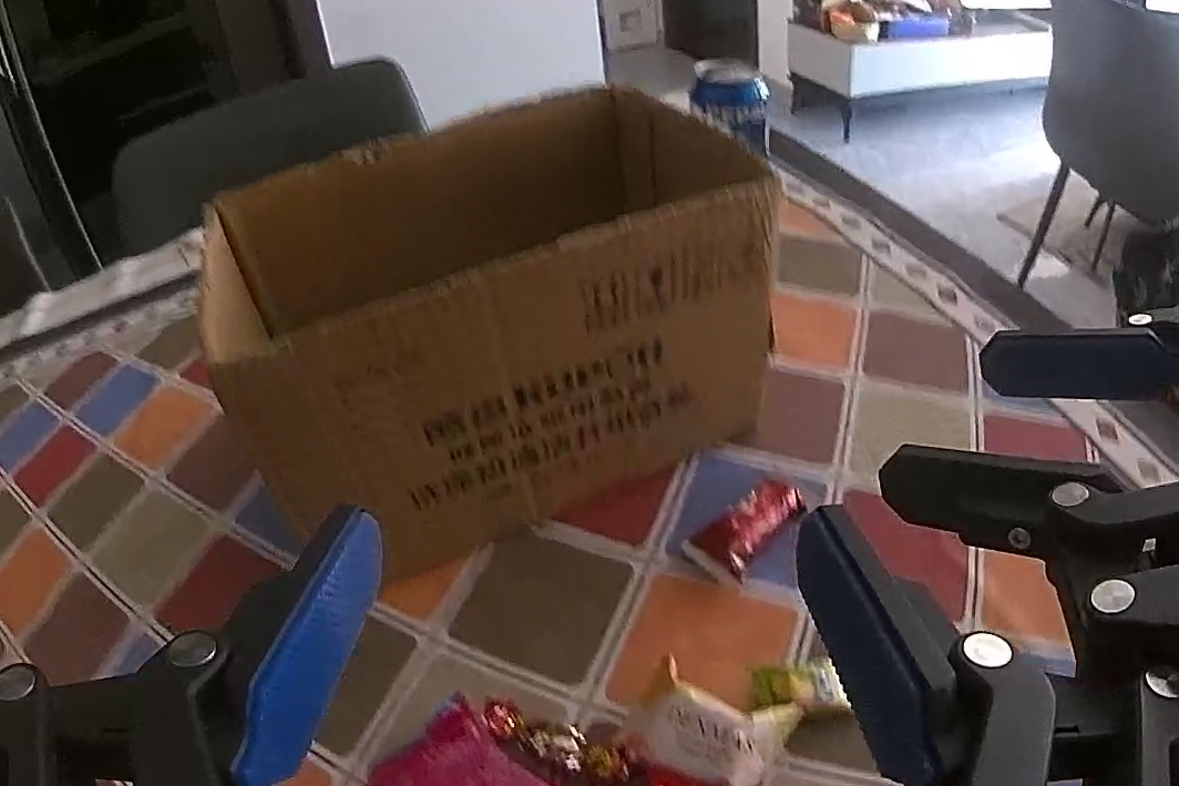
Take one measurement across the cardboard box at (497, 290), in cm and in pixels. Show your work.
Actual size ~ 20.0 cm
Edges: (446, 128), (565, 506)
Size in pixels = sqrt((565 - 446)**2 + (506 - 128)**2) = 396 px
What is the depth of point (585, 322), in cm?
25.5
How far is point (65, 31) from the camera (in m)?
2.432
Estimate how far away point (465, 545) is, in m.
0.306
